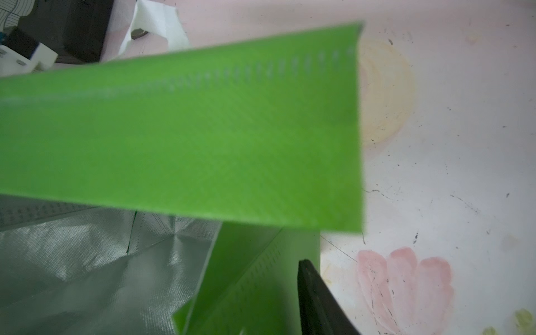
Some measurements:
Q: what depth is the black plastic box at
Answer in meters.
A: 0.378 m.
